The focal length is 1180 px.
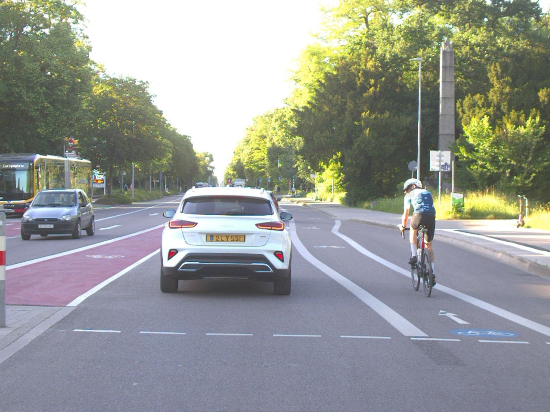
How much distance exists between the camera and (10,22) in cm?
7589

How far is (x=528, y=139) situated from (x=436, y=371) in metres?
71.4

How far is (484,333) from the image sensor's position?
41.7 feet

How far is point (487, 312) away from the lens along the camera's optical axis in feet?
49.3

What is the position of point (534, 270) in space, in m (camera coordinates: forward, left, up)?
(23.47, -5.15, -1.27)

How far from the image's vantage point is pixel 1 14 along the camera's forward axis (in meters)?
73.1

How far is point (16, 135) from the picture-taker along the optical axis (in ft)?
256

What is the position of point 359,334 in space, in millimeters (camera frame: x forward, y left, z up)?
(12217, -868, -1325)

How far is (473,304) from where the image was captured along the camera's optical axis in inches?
628

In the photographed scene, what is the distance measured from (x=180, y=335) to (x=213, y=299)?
3553 millimetres

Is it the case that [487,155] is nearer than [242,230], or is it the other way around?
[242,230]

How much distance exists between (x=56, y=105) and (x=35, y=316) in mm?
65449

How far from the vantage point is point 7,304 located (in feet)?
48.0

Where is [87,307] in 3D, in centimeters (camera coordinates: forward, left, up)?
(1432, 228, -124)

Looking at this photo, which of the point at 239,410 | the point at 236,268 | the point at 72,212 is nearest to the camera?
the point at 239,410

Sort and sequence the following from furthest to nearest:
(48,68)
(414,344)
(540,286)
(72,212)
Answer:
(48,68) → (72,212) → (540,286) → (414,344)

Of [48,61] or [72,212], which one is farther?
[48,61]

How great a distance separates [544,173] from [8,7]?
122ft

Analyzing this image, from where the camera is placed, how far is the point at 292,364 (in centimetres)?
1012

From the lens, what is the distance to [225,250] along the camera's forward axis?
49.5 feet

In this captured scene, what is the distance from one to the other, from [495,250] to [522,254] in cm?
278

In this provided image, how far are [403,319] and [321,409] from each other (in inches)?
234

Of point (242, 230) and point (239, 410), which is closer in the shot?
point (239, 410)
